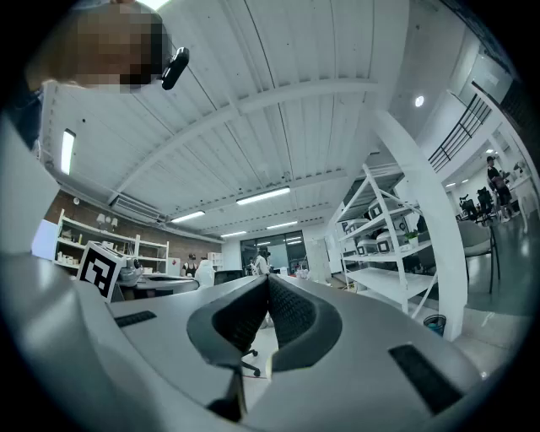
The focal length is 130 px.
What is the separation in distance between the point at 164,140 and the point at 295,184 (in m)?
2.587

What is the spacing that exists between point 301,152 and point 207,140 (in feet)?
5.116

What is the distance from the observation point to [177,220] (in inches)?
123.23

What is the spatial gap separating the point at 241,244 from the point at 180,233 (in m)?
2.416

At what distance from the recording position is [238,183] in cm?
268.7

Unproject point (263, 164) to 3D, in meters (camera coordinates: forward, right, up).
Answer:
(1.946, -0.106, 0.786)

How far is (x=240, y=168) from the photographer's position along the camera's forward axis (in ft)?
7.473

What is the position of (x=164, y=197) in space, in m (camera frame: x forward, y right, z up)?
(2.633, -2.661, 0.411)

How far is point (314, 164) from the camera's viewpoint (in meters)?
2.394

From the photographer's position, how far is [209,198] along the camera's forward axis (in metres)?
3.081

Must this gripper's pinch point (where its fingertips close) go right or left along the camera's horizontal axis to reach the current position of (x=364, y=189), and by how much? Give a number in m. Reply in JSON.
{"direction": "right", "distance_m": 1.213}

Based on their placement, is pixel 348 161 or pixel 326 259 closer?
pixel 348 161

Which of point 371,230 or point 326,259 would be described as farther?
point 326,259

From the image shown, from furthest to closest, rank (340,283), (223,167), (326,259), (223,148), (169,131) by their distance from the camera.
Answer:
1. (326,259)
2. (340,283)
3. (223,167)
4. (223,148)
5. (169,131)

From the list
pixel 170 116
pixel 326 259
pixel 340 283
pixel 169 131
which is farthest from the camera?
pixel 326 259

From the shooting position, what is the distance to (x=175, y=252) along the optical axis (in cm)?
381.0

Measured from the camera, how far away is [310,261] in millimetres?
4993

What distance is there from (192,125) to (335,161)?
2.558 m

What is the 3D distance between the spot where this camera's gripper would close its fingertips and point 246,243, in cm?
523.6

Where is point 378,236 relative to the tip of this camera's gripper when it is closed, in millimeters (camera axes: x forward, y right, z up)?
(1280, 1452, -259)

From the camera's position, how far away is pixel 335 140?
6.088 ft

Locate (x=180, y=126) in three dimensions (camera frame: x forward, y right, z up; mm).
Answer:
(1289, -1190, 1165)

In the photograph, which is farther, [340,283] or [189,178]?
[340,283]

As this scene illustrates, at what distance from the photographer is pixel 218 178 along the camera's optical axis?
8.031 ft

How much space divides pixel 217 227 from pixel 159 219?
7.422 feet

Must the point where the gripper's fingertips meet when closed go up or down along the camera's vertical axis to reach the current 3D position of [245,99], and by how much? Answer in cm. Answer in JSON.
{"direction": "up", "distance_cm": 131.3}

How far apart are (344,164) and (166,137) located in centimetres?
327.8
